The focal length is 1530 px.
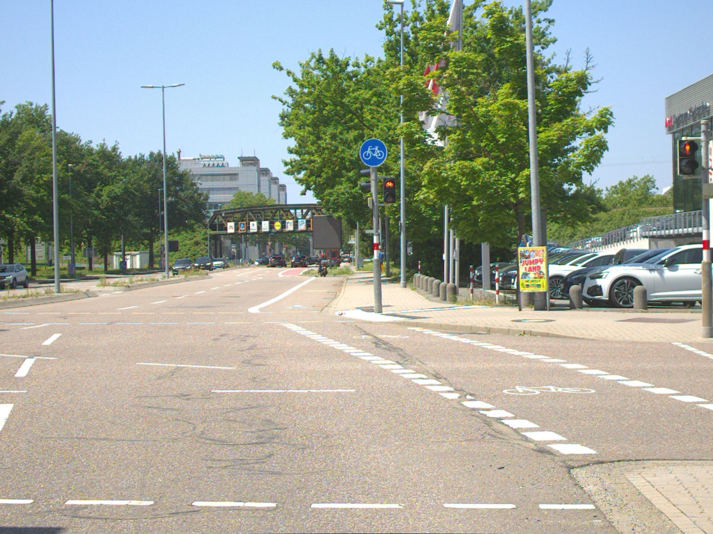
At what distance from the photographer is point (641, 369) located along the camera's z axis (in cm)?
1725

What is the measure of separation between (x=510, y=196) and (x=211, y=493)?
78.5 feet

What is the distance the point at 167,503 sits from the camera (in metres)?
8.67

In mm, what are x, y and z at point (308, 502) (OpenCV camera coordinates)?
(-274, 1341, 8764)

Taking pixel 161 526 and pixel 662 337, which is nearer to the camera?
pixel 161 526

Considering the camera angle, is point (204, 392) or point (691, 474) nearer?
point (691, 474)

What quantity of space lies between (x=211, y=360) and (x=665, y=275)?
610 inches

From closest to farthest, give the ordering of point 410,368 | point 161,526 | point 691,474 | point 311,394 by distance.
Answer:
point 161,526, point 691,474, point 311,394, point 410,368

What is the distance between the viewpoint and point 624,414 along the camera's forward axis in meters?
13.1

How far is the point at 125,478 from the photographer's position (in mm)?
9636

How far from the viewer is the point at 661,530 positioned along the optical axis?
7.97 meters

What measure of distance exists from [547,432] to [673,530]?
3951 millimetres

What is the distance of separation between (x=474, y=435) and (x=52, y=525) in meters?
4.41

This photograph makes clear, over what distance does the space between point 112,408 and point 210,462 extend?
3449 millimetres

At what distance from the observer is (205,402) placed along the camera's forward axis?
46.1ft

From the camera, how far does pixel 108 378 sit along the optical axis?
652 inches

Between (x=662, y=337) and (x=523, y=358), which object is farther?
(x=662, y=337)

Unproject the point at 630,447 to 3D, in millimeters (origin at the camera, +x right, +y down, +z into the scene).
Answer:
(1986, 1299, 11047)

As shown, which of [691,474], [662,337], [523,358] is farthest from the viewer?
[662,337]

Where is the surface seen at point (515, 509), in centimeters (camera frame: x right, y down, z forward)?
(89, 135, 854)

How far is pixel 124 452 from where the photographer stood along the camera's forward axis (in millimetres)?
10679

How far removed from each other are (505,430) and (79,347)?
11.4 metres

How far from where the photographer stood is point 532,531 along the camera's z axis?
7.98 m
